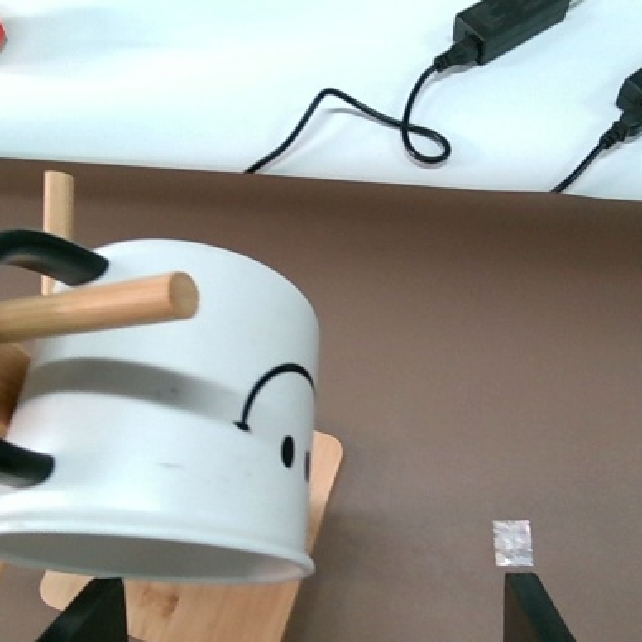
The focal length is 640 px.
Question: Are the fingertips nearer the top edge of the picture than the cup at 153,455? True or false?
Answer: False.

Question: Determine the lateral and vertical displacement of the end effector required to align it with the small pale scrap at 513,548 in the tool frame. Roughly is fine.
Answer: 11 cm to the right, 9 cm down.

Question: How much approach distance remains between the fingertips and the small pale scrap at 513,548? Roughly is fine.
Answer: 25 cm.

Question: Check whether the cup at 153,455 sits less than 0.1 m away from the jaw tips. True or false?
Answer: True.

